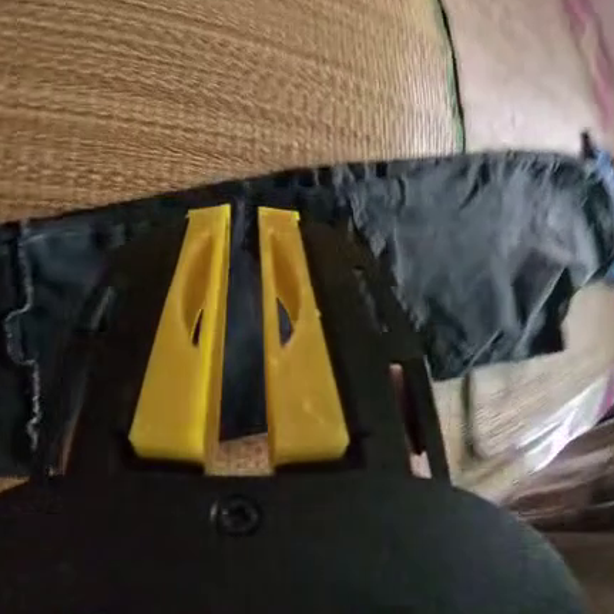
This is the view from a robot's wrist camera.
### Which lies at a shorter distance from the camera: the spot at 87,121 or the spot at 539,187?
The spot at 87,121

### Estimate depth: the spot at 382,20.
Approx. 43.1 cm

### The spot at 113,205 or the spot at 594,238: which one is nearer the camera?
The spot at 113,205

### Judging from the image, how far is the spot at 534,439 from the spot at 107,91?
Approx. 89.3 cm

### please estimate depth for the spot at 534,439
Approx. 73.7 cm

